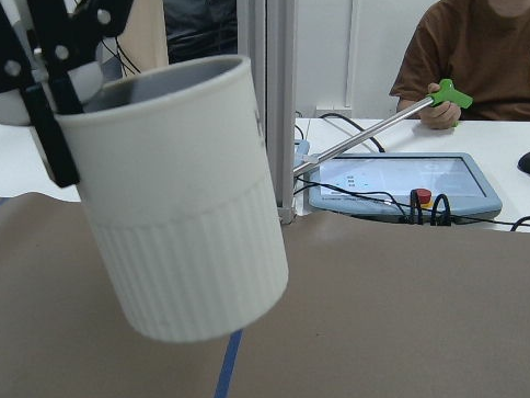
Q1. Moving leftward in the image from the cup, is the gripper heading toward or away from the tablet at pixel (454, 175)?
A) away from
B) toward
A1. A) away from

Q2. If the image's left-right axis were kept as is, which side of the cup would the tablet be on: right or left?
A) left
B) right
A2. B) right

